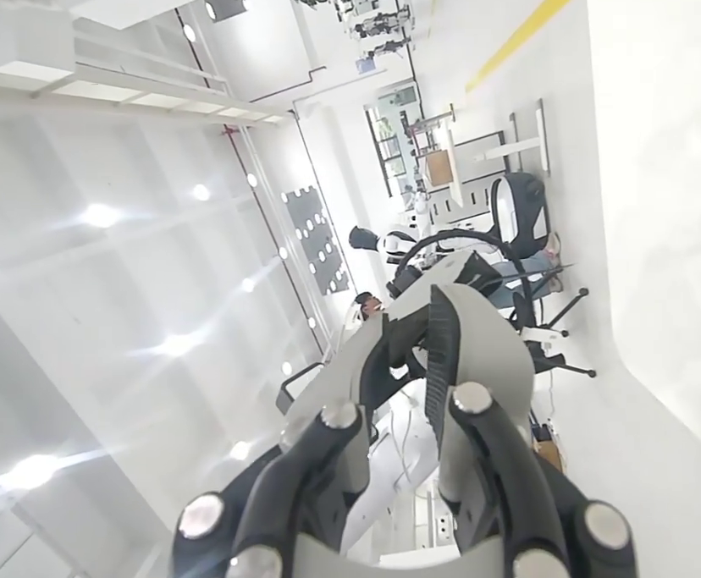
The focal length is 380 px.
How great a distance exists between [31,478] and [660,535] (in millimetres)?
5027

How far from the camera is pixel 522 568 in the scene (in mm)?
53

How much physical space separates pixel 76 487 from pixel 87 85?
442.6cm

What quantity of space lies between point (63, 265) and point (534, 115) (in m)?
4.782

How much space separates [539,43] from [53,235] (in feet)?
16.088

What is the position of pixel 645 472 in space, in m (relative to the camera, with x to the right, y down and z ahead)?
(1.656, 1.032, 1.830)

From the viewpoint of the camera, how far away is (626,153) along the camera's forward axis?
35.9cm

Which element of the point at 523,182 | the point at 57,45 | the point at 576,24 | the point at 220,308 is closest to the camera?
the point at 576,24

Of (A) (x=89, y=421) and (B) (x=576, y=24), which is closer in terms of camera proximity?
(B) (x=576, y=24)

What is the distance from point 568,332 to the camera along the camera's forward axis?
268.8cm

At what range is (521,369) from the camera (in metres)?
0.094

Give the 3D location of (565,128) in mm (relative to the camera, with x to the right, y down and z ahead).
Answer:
(1239, -913, 2050)

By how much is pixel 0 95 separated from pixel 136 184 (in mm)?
1357

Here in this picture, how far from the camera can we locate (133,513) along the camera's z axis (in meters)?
4.391

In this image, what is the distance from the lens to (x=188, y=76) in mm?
6468

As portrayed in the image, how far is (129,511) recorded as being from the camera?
14.341 ft

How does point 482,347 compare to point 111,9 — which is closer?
point 482,347

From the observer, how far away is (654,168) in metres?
0.319

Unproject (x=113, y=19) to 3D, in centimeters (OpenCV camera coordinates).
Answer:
(-270.5, -313.7, 508.8)

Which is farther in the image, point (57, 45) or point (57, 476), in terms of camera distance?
point (57, 45)

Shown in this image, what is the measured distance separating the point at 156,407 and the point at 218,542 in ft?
17.881

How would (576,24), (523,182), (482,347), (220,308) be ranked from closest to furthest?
(482,347)
(576,24)
(523,182)
(220,308)

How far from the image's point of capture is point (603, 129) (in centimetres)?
39.5
